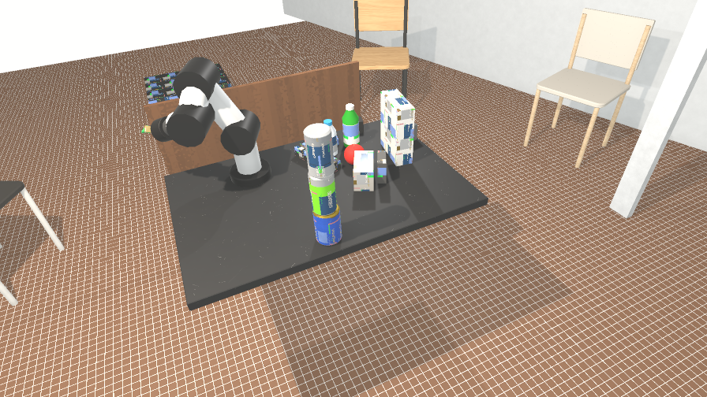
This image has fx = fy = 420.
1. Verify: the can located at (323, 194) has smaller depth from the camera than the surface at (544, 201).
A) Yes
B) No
A)
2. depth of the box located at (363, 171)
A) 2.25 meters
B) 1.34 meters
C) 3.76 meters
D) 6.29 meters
B)
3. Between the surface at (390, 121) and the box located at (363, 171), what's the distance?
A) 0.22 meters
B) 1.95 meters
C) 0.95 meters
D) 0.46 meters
A)
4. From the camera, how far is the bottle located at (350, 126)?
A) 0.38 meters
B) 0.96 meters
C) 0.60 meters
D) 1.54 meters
D)
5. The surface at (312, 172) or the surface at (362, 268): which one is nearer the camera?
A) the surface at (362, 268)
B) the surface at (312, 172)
B)
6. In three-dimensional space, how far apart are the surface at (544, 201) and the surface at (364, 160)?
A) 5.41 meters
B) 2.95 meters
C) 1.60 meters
C)
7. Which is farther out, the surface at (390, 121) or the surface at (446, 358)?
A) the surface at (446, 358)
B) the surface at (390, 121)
A)
